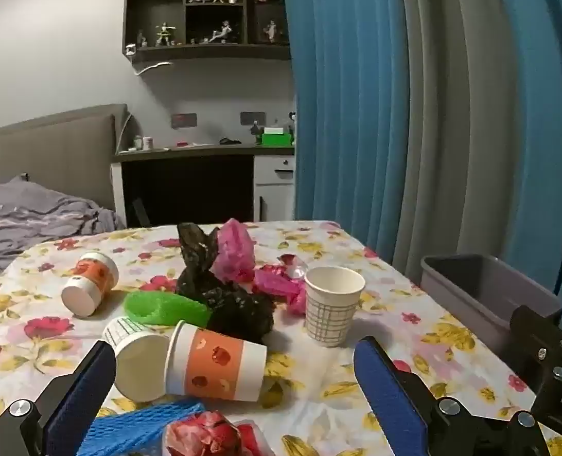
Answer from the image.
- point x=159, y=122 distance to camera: 1873 millimeters
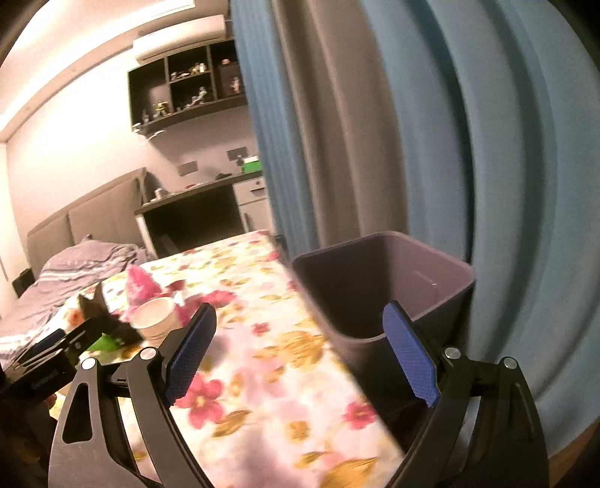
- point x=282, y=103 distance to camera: 562 millimeters
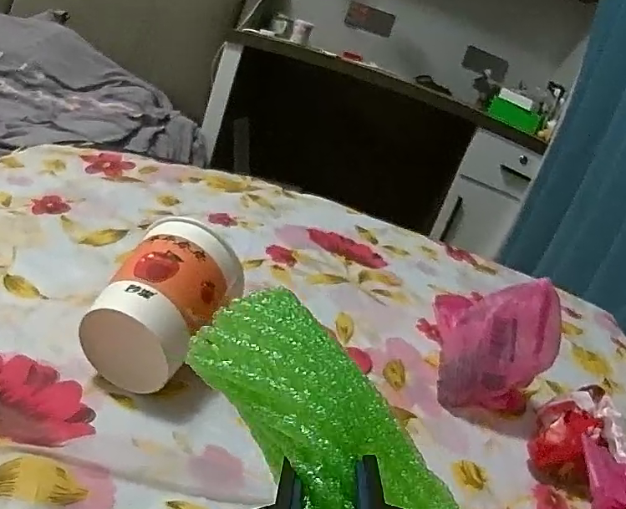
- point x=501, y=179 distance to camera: 1374 millimeters
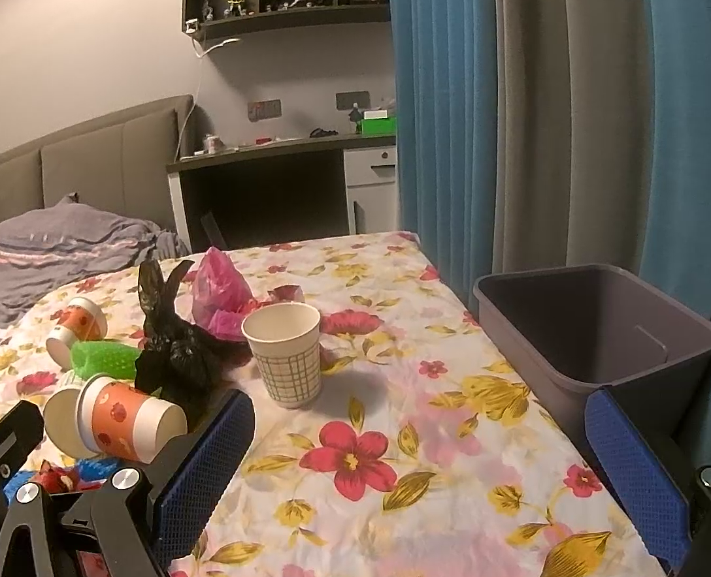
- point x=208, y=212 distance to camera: 1773 millimeters
